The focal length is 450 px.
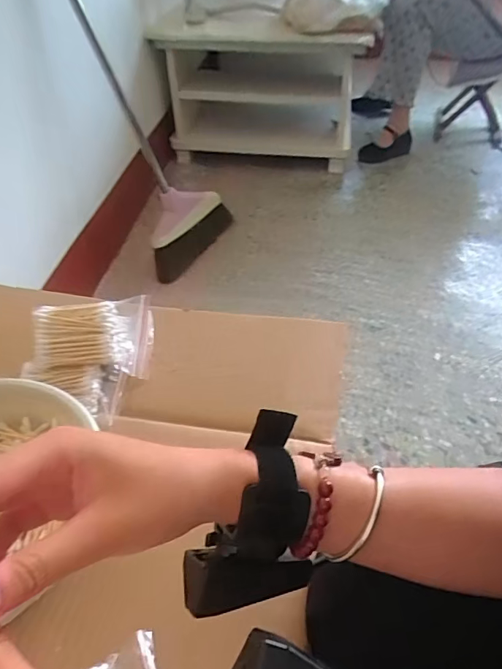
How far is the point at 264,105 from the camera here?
165.7 cm

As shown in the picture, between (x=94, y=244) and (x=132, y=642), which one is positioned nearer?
(x=132, y=642)

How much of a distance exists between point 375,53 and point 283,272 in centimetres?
99.0

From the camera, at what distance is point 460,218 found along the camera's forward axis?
4.905 feet

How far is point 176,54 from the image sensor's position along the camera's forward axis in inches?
59.53

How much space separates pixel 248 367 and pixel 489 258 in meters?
1.16

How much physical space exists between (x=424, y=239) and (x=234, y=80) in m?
0.88

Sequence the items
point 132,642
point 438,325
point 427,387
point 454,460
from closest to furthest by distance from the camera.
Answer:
1. point 132,642
2. point 454,460
3. point 427,387
4. point 438,325

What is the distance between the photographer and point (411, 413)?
0.94 m

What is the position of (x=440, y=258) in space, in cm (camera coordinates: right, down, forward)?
(56.7, -22.7, 133.8)

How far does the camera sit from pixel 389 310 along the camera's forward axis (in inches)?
45.56

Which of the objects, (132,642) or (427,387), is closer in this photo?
(132,642)

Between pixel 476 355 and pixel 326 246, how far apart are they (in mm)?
558

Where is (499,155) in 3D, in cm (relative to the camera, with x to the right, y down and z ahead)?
(102.1, -73.1, 184.9)

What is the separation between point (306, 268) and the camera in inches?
51.53

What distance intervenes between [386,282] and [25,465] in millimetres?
1196

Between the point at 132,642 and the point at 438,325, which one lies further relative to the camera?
the point at 438,325

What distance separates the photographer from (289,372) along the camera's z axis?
44.7cm

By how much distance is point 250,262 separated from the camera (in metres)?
1.35

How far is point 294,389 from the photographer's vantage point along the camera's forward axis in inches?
16.96

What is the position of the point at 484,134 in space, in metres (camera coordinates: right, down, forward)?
(1.006, -0.859, 1.949)

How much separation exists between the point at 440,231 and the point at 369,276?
1.184ft

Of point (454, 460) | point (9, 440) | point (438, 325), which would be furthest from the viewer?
point (438, 325)
